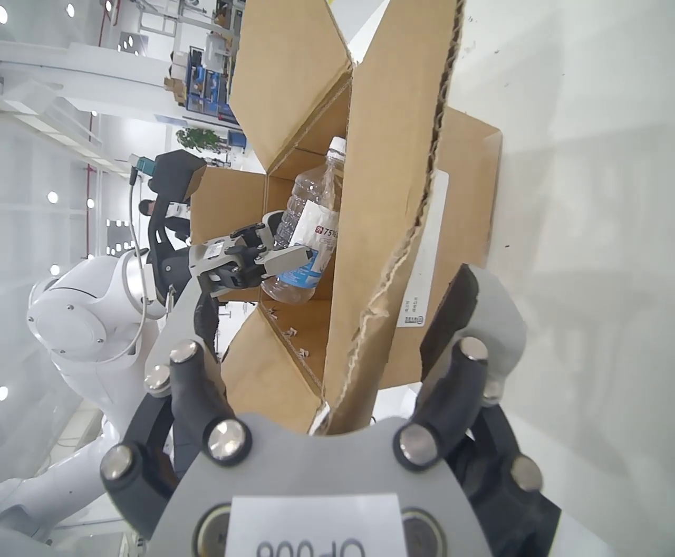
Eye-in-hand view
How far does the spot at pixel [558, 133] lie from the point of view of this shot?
179 millimeters
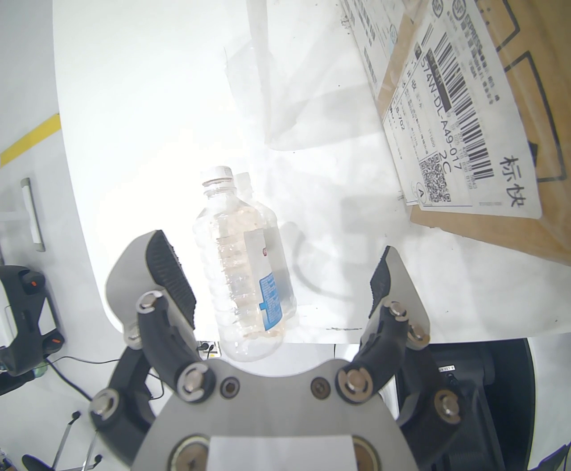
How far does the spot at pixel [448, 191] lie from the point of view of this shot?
108 millimeters
